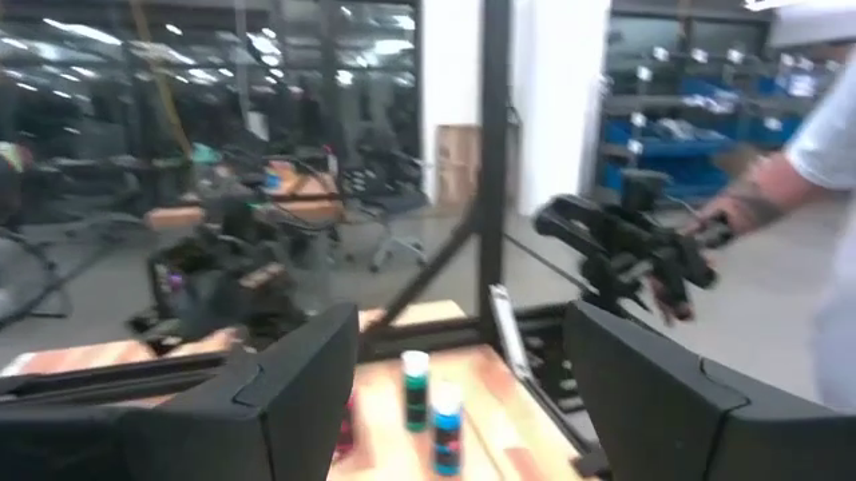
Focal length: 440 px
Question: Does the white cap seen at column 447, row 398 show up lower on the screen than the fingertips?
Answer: Yes.

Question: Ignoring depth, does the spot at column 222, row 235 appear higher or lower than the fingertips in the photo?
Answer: In the photo, the spot at column 222, row 235 appears higher than the fingertips.

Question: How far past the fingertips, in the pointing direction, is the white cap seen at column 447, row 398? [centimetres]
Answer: About 27.8 centimetres, forward only.

